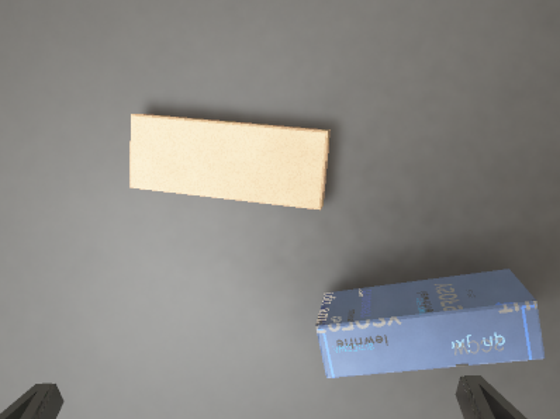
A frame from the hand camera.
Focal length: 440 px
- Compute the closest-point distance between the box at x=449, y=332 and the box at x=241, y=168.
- 38 millimeters.
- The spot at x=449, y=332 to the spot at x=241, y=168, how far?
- 97 millimeters.
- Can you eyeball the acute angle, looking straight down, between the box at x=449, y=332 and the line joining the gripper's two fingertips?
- 11°.
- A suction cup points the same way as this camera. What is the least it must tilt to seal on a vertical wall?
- 73°.
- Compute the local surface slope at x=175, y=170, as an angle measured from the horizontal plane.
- 0°.
